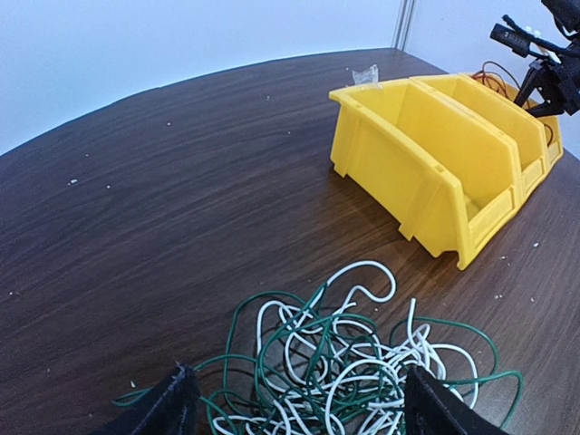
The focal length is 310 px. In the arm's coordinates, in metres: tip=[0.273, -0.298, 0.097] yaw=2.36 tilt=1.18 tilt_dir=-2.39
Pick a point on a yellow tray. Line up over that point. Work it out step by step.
Yellow tray: pixel (451, 158)
Spot straight below the gripper: (289, 415)
Gap right in the picture ~ 0.161 m
Gap up in the picture ~ 0.225 m
Picture right, in the arm's axes = (cos(yaw), sin(yaw)) = (cos(2.36), sin(2.36)) = (-0.710, 0.704)
Picture up, in the arm's axes = (-sin(yaw), cos(yaw)) = (-0.704, -0.710)
Move = gap right * picture right + gap up * picture up = 0.161 * (-0.710, 0.704) + 0.225 * (-0.704, -0.710) = (-0.273, -0.046) m
Target = tip + move = (0.273, -0.298) + (-0.273, -0.046) = (0.000, -0.344) m
Length of the move = sqrt((-0.273)**2 + (-0.046)**2) = 0.277 m
Lined up before moving (within 0.02 m)? 0.277 >= 0.02, so no
